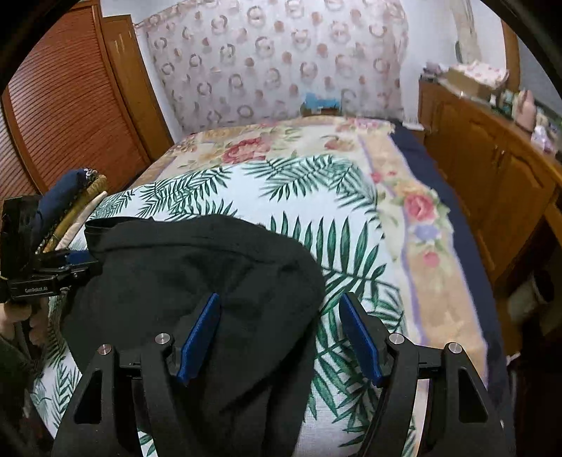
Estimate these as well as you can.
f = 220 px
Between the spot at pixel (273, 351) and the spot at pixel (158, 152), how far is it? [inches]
62.0 in
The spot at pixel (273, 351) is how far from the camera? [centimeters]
10.3 cm
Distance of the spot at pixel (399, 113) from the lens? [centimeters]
138.8 cm
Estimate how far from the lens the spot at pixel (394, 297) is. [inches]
5.3 in
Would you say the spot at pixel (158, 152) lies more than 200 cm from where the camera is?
no
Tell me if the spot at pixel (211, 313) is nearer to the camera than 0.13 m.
yes
